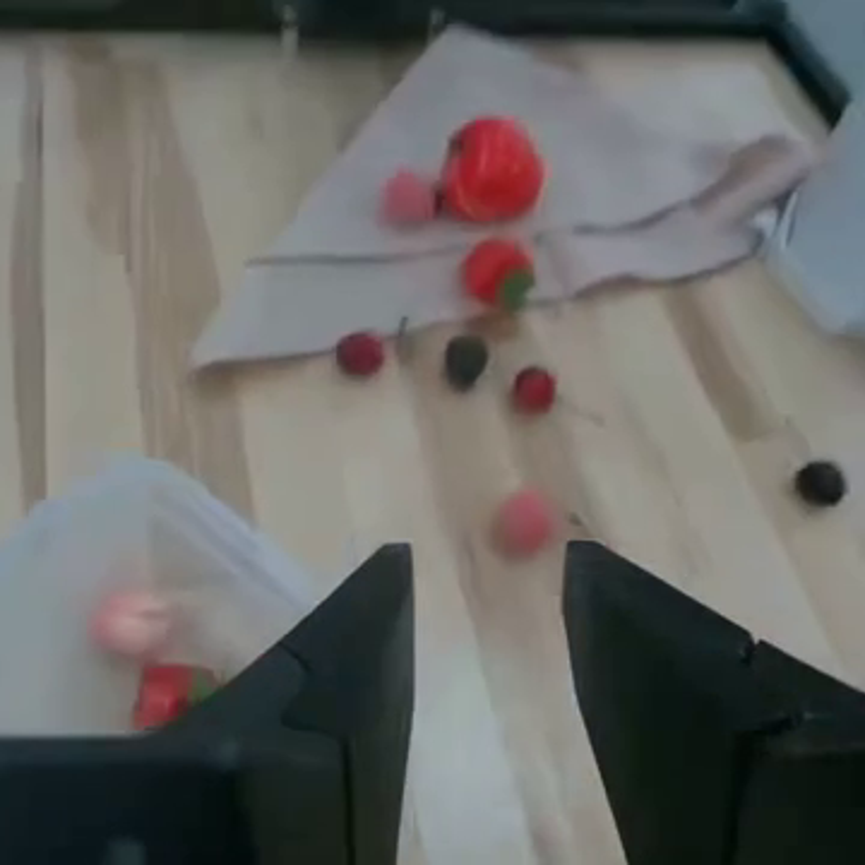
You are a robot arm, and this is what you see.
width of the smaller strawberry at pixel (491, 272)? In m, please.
I'd estimate 0.040m.
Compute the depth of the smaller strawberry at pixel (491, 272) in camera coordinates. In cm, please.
Somewhere near 43.7cm.
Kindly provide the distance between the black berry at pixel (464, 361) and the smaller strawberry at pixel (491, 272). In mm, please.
Somewhere around 58mm.
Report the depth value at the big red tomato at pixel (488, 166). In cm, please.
About 45.5cm.
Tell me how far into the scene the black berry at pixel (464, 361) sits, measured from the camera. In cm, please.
Approximately 41.7cm.
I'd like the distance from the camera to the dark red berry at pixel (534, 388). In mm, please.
415mm, roughly.
